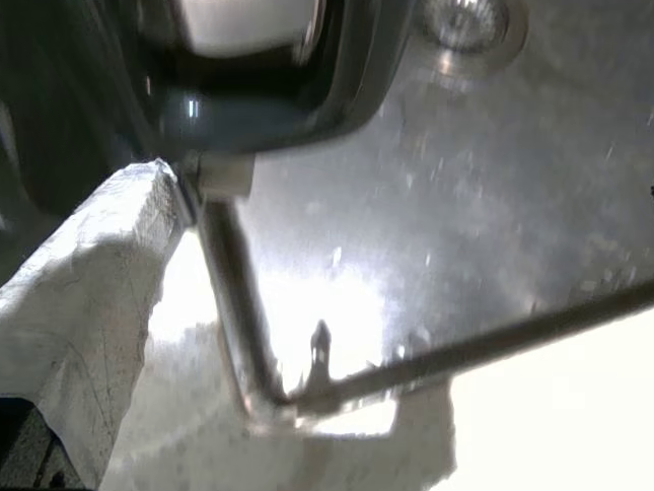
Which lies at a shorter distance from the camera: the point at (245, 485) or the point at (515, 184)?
The point at (245, 485)
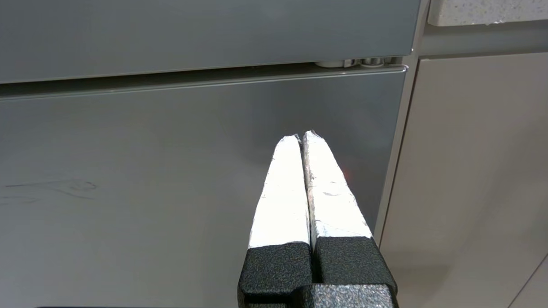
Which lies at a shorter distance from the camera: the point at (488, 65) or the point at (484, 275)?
The point at (488, 65)
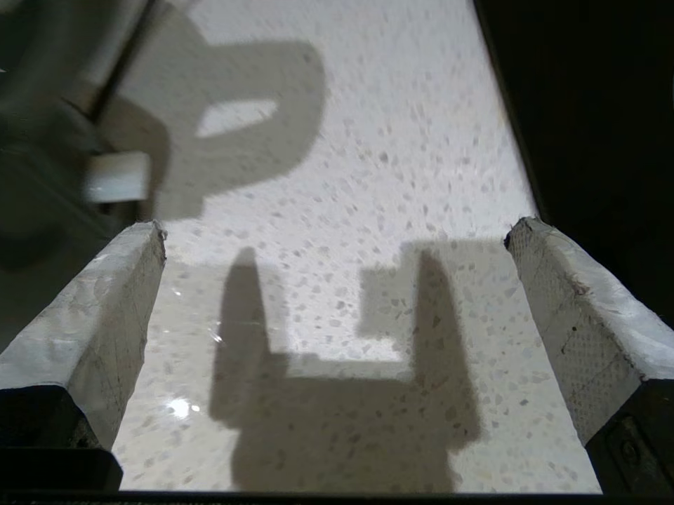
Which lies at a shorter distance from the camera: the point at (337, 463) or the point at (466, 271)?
The point at (337, 463)
